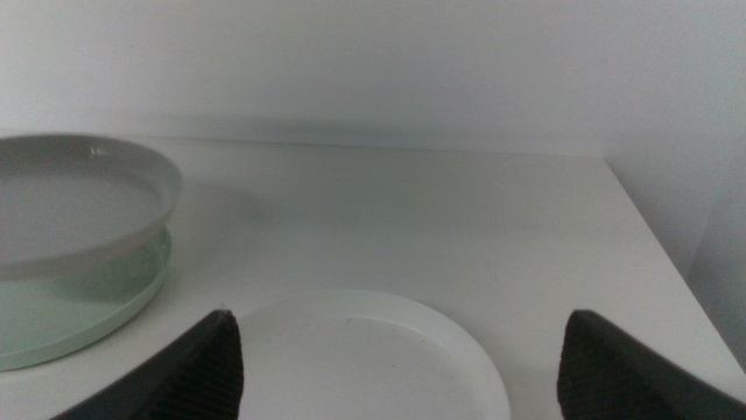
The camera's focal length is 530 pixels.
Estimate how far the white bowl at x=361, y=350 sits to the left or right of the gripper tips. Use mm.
13mm left

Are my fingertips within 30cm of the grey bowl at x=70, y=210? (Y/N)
N

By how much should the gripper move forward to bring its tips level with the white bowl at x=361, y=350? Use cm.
around 18.7cm

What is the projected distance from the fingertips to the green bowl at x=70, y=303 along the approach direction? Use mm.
around 225mm

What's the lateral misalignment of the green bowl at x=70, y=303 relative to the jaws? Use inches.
8.6in left

